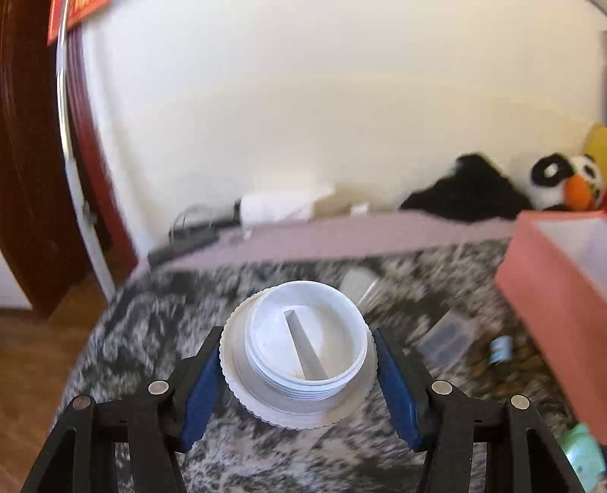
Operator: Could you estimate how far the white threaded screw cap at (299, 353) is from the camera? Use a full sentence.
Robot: Relative to the camera, the white threaded screw cap at (299, 353) sits at a depth of 9.6 cm.
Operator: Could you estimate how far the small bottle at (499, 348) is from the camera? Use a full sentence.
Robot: Relative to the camera, the small bottle at (499, 348) sits at a depth of 23.6 cm.
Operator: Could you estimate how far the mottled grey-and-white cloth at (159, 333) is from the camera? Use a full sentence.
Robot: Relative to the camera, the mottled grey-and-white cloth at (159, 333) sits at a depth of 33.6 cm.
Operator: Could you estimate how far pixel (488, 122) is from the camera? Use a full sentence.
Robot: Relative to the camera, pixel (488, 122) sits at a depth of 50.6 cm.
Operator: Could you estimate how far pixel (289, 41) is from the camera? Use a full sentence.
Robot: Relative to the camera, pixel (289, 41) sits at a depth of 43.5 cm.
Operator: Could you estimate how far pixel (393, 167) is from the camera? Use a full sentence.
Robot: Relative to the camera, pixel (393, 167) sits at a depth of 59.8 cm.
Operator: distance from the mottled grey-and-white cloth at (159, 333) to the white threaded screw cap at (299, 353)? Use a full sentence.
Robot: The mottled grey-and-white cloth at (159, 333) and the white threaded screw cap at (299, 353) are 33.0 cm apart.
